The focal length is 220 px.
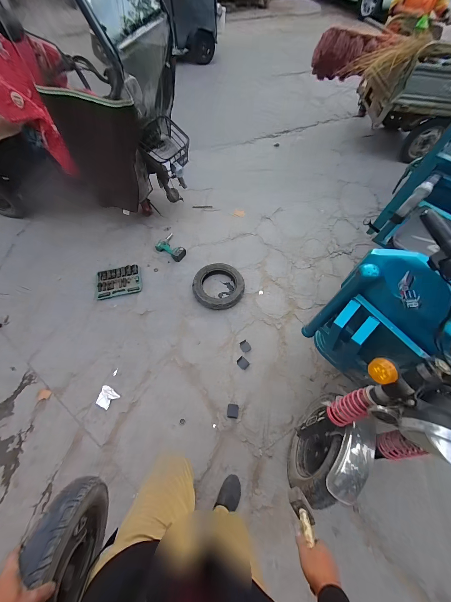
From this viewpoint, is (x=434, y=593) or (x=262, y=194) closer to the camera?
(x=434, y=593)

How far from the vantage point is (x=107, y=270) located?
5.499 feet

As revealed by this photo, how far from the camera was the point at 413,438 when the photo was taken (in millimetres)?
526

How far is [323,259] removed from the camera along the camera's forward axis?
5.849 ft

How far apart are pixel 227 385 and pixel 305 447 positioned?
19.65 inches

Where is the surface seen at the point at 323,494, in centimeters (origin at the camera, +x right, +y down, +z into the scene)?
(35.8, 70.2, 80.6)

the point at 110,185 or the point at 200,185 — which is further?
the point at 200,185

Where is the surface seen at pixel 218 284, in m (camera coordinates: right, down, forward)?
(-0.048, -0.123, 1.647)

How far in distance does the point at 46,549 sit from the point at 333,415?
86.1cm

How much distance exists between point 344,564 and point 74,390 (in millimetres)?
1578

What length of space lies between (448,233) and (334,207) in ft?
6.193

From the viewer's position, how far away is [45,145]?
1.402m

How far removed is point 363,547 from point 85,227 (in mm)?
2626

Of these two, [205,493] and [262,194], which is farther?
[262,194]

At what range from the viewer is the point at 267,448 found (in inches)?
47.37

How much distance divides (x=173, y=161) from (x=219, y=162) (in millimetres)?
958

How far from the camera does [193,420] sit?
1.249 meters

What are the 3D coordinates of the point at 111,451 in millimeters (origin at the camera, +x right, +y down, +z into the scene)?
(-597, 788, 1162)

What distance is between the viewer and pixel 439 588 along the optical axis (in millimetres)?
970

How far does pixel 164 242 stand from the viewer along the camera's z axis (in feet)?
5.837

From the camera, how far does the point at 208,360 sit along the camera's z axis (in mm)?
1391

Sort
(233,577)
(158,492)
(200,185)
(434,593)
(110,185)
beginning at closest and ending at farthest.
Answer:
1. (233,577)
2. (158,492)
3. (434,593)
4. (110,185)
5. (200,185)

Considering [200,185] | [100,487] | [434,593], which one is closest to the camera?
[100,487]
